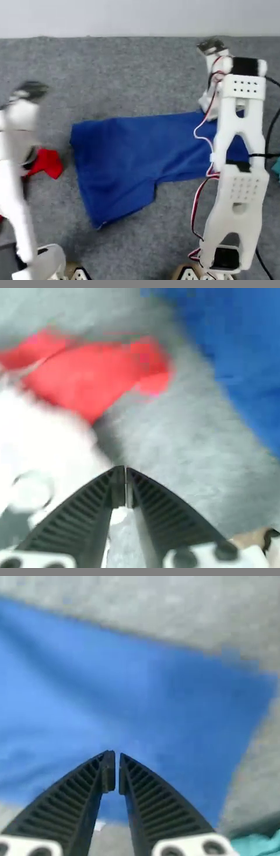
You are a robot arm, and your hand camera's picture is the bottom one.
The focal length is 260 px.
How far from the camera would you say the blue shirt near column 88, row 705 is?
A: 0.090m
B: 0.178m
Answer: B
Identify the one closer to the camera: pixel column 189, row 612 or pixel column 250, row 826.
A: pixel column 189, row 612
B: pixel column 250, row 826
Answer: A
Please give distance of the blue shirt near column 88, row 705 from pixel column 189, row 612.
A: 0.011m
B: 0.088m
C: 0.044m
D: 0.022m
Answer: B
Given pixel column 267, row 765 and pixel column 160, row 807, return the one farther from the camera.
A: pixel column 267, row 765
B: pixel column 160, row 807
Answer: A
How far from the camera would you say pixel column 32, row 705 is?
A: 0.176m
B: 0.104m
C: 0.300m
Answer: A
